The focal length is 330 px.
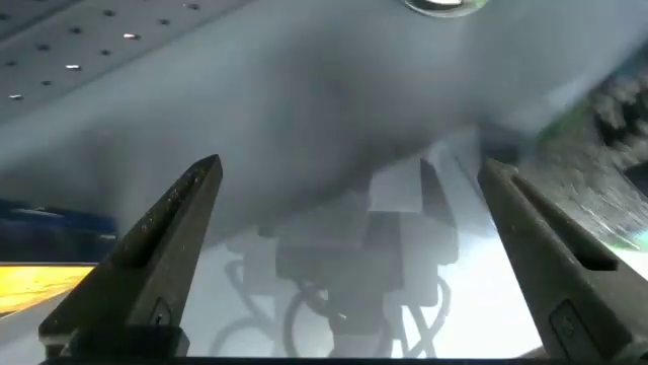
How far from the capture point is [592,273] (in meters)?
0.076

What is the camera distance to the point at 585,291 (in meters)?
0.073

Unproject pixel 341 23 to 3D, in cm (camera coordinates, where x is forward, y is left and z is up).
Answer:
(21.4, -1.2, 10.6)

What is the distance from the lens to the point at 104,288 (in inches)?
2.84

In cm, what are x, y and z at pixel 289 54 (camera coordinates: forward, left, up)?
(21.4, 2.2, 8.6)

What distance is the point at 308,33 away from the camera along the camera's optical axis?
21.4cm

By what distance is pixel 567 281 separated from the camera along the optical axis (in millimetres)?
79

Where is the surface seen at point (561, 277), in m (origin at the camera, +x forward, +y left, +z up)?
(0.081, -0.058, -0.022)

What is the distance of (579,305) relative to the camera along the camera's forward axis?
7.5 cm

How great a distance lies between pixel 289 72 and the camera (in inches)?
8.40

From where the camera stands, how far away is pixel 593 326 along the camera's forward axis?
0.232ft

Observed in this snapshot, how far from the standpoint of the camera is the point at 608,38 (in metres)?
0.189
